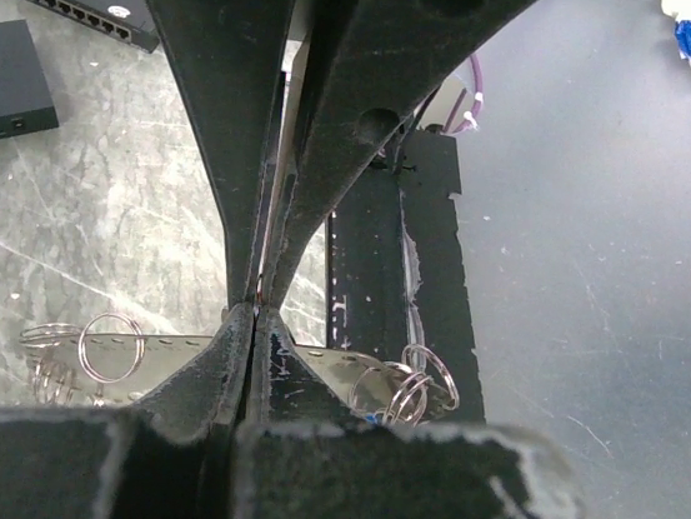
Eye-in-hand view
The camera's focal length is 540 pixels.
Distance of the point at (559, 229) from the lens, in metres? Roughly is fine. approx. 0.53 m
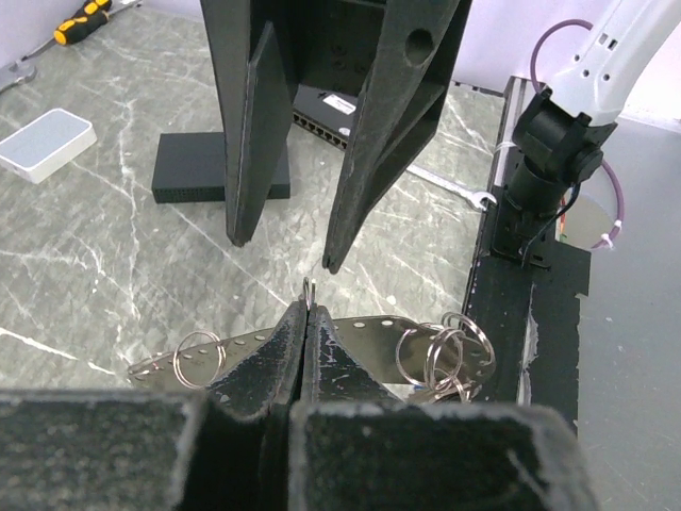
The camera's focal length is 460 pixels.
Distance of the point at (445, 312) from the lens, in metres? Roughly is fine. approx. 0.48 m
